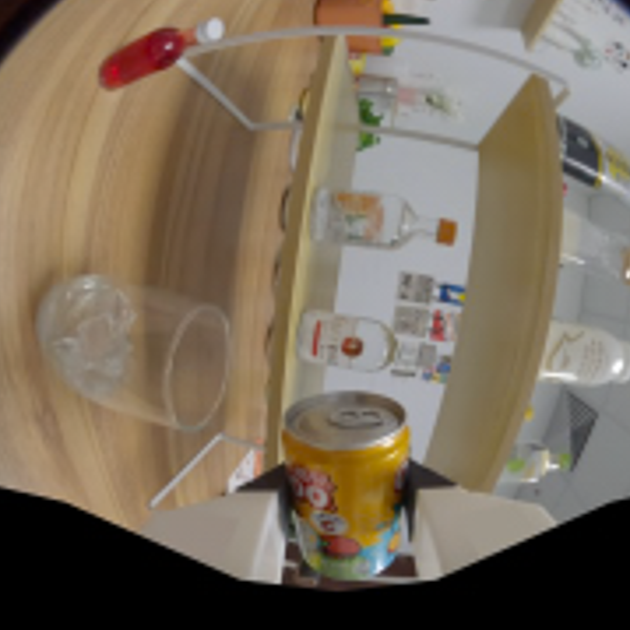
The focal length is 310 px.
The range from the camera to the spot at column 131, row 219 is 22.2 centimetres.
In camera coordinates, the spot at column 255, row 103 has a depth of 36.5 centimetres.
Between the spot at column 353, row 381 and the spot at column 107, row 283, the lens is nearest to the spot at column 107, row 283.
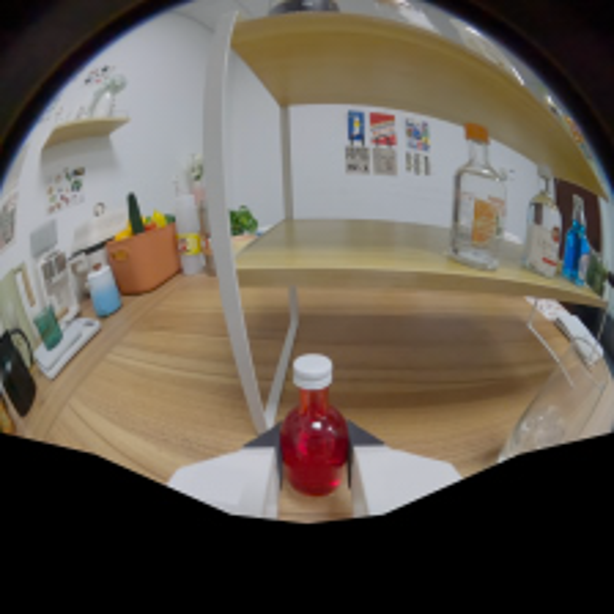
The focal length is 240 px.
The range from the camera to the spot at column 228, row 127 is 145.0 centimetres.
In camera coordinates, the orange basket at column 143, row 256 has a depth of 45.8 centimetres.
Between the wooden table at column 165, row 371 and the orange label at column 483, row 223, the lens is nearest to the orange label.
